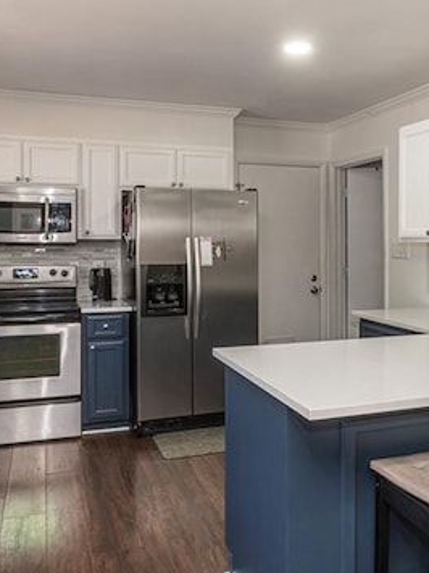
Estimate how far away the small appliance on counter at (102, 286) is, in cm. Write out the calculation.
Edges: (101, 267), (101, 301)
Real size ~ 26.3 cm
Size in the image = 301 - 267 = 34 px
Focal length ~ 560 px
Distance = focal length * real size / size in the image = 560 * 26.3 / 34 = 433.2 cm
